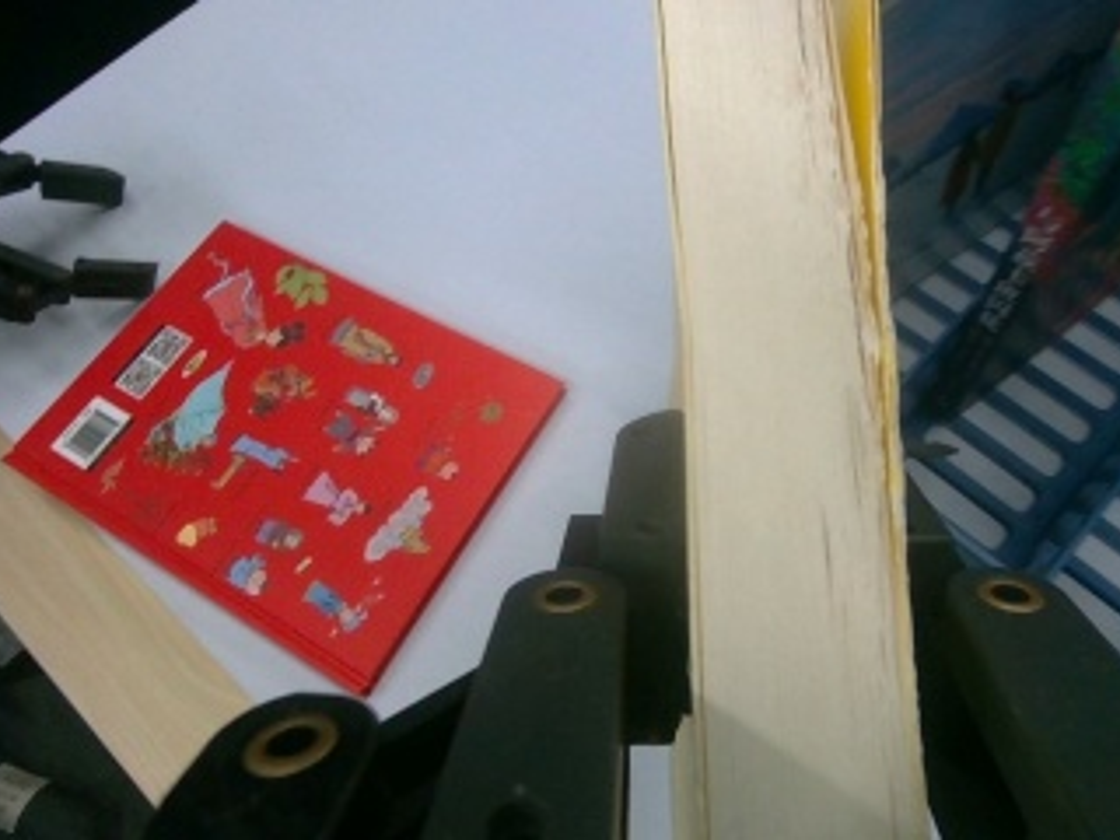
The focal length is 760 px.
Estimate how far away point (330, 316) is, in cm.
41.8
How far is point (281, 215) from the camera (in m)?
0.464
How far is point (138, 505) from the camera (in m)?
0.381
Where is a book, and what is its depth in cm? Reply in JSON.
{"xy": [288, 435], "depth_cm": 39.0}
